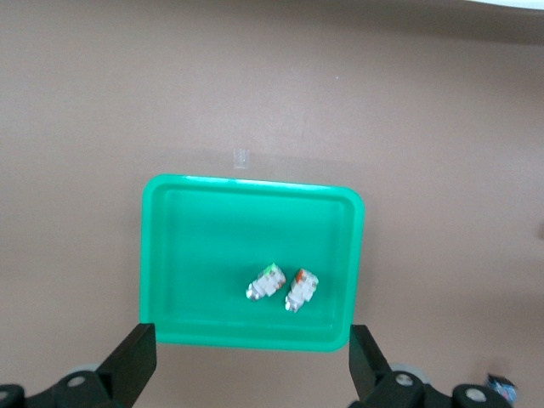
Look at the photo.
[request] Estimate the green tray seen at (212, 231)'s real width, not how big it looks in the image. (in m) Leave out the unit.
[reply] 0.338
